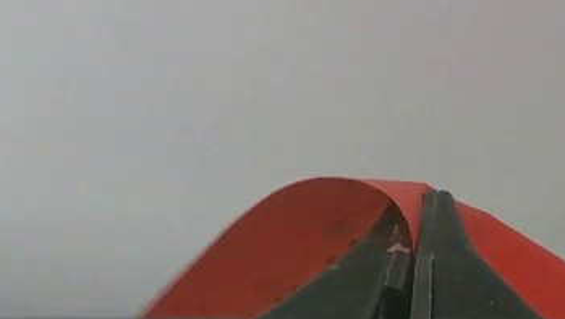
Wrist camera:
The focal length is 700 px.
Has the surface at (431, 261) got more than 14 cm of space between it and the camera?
no
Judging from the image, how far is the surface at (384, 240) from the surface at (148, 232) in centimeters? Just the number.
67.0
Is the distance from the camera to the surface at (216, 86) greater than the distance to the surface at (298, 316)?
yes
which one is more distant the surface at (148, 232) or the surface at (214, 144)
surface at (148, 232)
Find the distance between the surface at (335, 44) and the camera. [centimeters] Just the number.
47.3
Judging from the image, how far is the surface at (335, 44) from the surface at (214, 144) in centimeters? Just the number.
17.3
